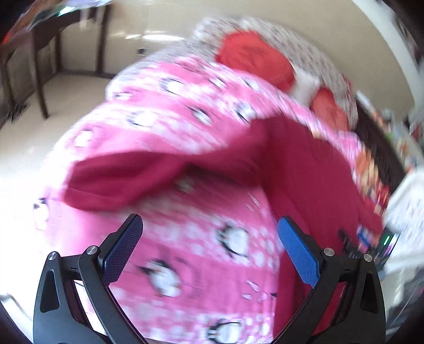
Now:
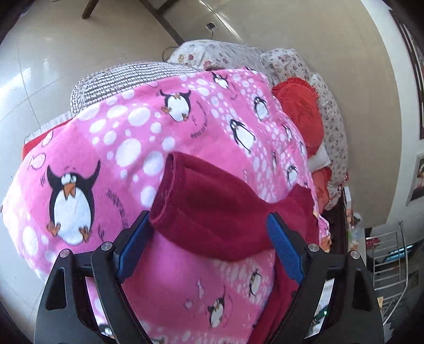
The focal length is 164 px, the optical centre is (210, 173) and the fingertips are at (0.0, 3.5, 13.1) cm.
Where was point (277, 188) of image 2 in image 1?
[222, 133]
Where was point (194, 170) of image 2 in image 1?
[84, 165]
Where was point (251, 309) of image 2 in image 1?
[250, 273]
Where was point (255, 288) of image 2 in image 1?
[239, 246]
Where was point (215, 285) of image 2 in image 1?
[143, 246]
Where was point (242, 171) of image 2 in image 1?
[133, 142]
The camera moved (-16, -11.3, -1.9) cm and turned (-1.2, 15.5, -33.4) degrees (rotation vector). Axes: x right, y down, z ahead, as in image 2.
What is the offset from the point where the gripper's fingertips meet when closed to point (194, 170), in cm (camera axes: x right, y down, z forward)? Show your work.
Same point in image 1: (84, 165)
Lens distortion: too large to triangulate
Estimated depth ≈ 14.2 cm
Right of the camera = (x - centre x) * depth / focal length = (194 - 210) * 14.2 / 164 = -1.4 cm
Down from the camera = (y - centre y) * depth / focal length = (170 - 173) * 14.2 / 164 = -0.3 cm
From the fingertips = (right, down, depth) - fingertips = (-1.4, -0.3, 14.2) - (0.0, 3.5, 13.1) = (-1.4, -3.8, 1.1) cm
Between the fingers? no
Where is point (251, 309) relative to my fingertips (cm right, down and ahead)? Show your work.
Same point in image 1: (250, 273)
Lens distortion: too large to triangulate
Estimated depth ≈ 21.9 cm
Right of the camera ≈ 7.7 cm
Down from the camera ≈ 25.4 cm
From the fingertips = (right, down, depth) - fingertips = (7.7, 25.4, 21.9) - (0.0, 3.5, 13.1) = (7.7, 21.9, 8.8) cm
Between the fingers? no
